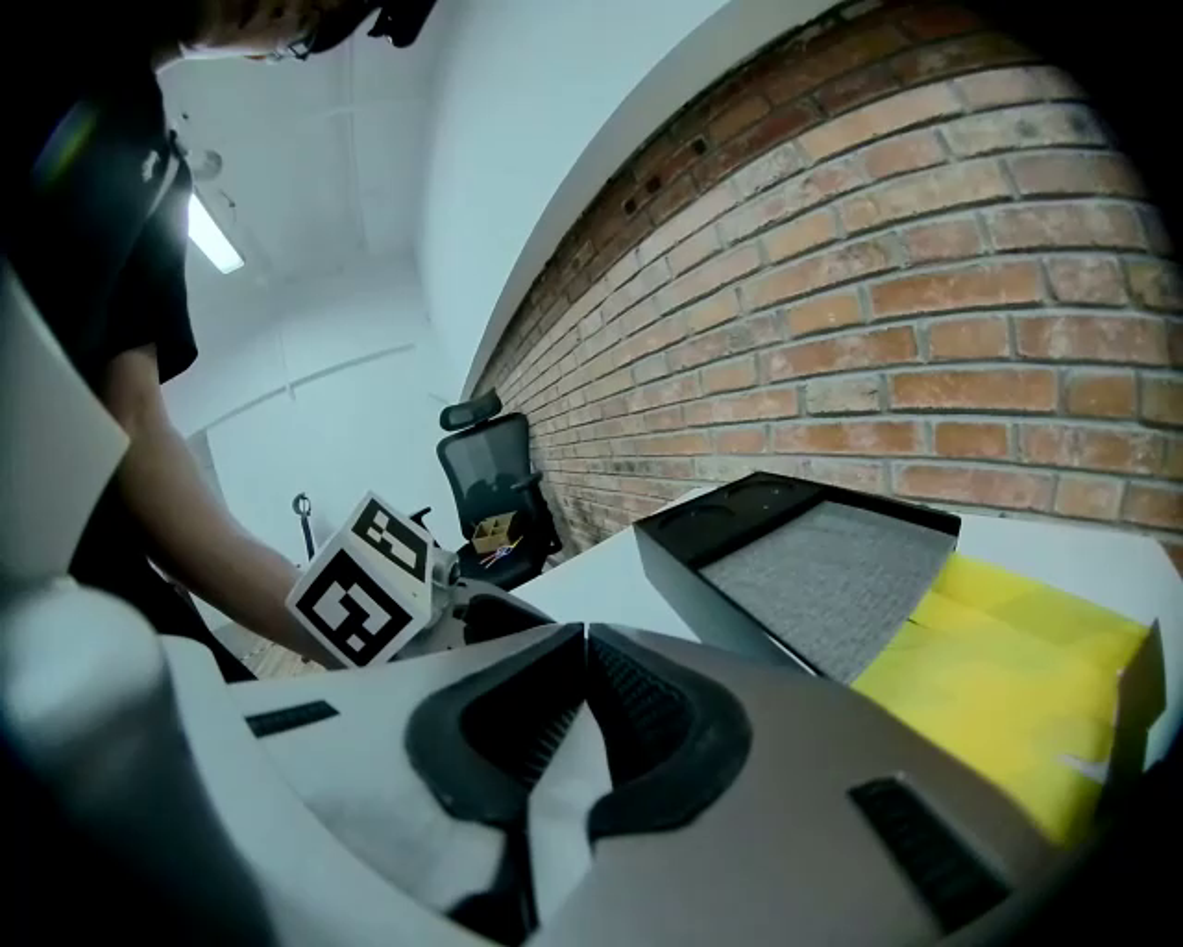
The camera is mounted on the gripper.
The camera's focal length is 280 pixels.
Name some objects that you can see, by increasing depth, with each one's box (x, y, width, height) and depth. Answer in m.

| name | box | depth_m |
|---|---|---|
| small cardboard box | [471, 512, 43, 43] | 1.207 |
| black office chair | [436, 392, 126, 198] | 1.327 |

